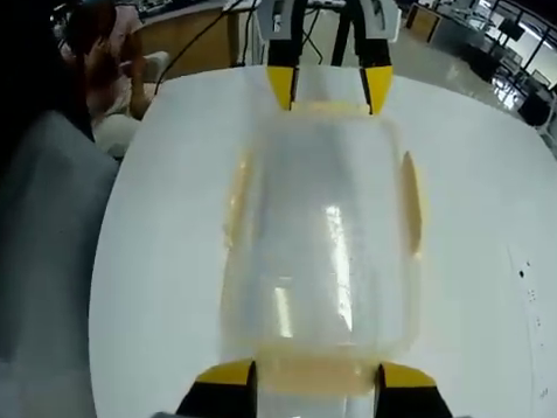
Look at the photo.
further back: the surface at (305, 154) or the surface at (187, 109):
the surface at (187, 109)
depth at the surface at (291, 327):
0.206 meters
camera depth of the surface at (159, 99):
0.417 meters
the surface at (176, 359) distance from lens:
0.189 meters
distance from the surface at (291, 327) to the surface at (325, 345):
0.036 meters
